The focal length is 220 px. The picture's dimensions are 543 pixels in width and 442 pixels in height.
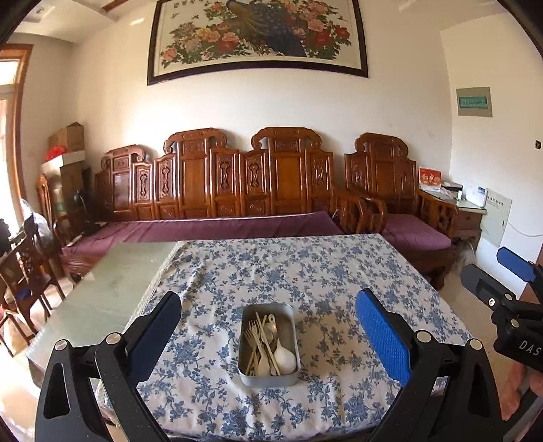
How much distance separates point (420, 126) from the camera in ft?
4.955

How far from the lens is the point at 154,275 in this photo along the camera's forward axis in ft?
2.313

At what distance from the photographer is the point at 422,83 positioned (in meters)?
1.357

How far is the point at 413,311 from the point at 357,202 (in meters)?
0.702

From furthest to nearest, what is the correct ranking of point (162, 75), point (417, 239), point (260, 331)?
1. point (162, 75)
2. point (417, 239)
3. point (260, 331)

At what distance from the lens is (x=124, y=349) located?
0.058 metres

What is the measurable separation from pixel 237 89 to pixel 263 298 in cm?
150.4

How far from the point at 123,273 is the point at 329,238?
906mm

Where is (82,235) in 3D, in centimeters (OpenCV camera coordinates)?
(-153.5, 9.3, 125.7)

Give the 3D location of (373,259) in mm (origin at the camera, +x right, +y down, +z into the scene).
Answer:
(410, 150, 794)

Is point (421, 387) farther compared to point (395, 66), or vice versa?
point (395, 66)

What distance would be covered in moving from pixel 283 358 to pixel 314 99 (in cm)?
167.1

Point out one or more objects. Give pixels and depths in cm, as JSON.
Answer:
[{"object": "rectangular grey metal tin", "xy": [269, 376], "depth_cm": 35.0}, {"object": "blue-and-white floral cloth", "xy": [304, 273], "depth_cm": 72.5}]

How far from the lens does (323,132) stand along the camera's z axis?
5.120 ft

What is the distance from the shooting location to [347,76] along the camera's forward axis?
4.582ft

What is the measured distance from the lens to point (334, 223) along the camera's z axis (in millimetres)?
1427

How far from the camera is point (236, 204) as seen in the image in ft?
5.241

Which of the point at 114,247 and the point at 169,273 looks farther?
the point at 114,247
